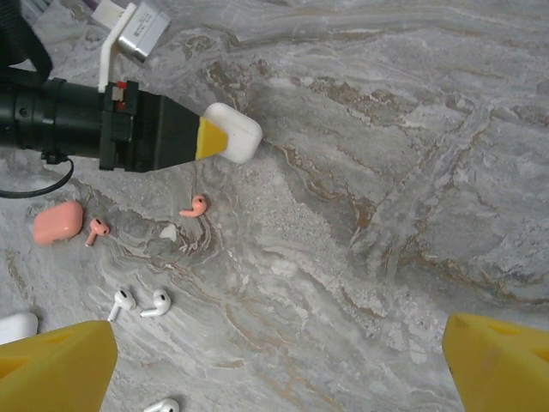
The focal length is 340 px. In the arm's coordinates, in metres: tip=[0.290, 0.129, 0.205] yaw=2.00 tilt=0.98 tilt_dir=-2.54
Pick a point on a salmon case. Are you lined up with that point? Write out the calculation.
Salmon case: at (58, 221)
Going straight down, the gripper lands at: (345, 368)
Offset right in the image ≈ -0.304 m
Offset up in the image ≈ 0.155 m
Image right, in the arm's axes = (cos(yaw), sin(yaw)) = (cos(2.00), sin(2.00)) = (-0.416, 0.909)
Image up, in the arm's axes = (-sin(yaw), cos(yaw)) = (-0.909, -0.416)
Move = offset right × image right + offset up × image up = -0.304 × (-0.416, 0.909) + 0.155 × (-0.909, -0.416) = (-0.014, -0.341) m
Target = tip + move = (0.290, 0.129) + (-0.014, -0.341) = (0.276, -0.212) m
Length of the move = √((-0.014)² + (-0.341)²) = 0.341 m
Lined up (within 0.02 m)? 0.341 ≥ 0.02, so no
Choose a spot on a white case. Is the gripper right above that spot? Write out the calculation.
White case: at (232, 132)
Going straight down, the gripper lands at: (345, 368)
Offset right in the image ≈ -0.067 m
Offset up in the image ≈ 0.179 m
Image right, in the arm's axes = (cos(yaw), sin(yaw)) = (cos(2.00), sin(2.00)) = (-0.416, 0.909)
Image up, in the arm's axes = (-sin(yaw), cos(yaw)) = (-0.909, -0.416)
Move = offset right × image right + offset up × image up = -0.067 × (-0.416, 0.909) + 0.179 × (-0.909, -0.416) = (-0.135, -0.135) m
Target = tip + move = (0.290, 0.129) + (-0.135, -0.135) = (0.155, -0.006) m
Length of the move = √((-0.135)² + (-0.135)²) = 0.191 m
Lined up (within 0.02 m)? 0.191 ≥ 0.02, so no
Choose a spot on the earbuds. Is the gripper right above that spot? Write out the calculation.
Earbuds: at (155, 302)
Going straight down, the gripper lands at: (345, 368)
Offset right in the image ≈ -0.166 m
Offset up in the image ≈ 0.057 m
Image right, in the arm's axes = (cos(yaw), sin(yaw)) = (cos(2.00), sin(2.00)) = (-0.416, 0.909)
Image up, in the arm's axes = (-sin(yaw), cos(yaw)) = (-0.909, -0.416)
Move = offset right × image right + offset up × image up = -0.166 × (-0.416, 0.909) + 0.057 × (-0.909, -0.416) = (0.017, -0.175) m
Target = tip + move = (0.290, 0.129) + (0.017, -0.175) = (0.307, -0.046) m
Length of the move = √(0.017² + (-0.175)²) = 0.176 m
Lined up (within 0.02 m)? 0.176 ≥ 0.02, so no
